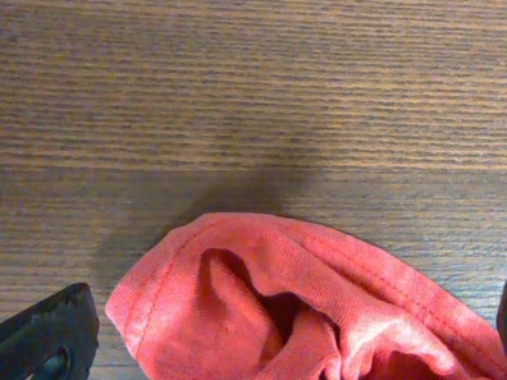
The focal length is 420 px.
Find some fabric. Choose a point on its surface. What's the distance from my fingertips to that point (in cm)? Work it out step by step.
Where the fingertips would meet: at (297, 304), depth ≈ 9.5 cm
Fabric: at (264, 301), depth ≈ 13.0 cm
Ahead = object depth - fingertip depth = 13.0 - 9.5 = 3.5 cm
Right of the fingertips ≈ -1.1 cm
Down from the fingertips ≈ 1.2 cm
Distance = sqrt(ahead^2 + right^2 + down^2) = sqrt(3.5^2 + (-1.1)^2 + 1.2^2) = 3.9 cm
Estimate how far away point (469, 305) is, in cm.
14.7
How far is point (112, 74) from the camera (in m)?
0.15
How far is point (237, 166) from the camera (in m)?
0.15
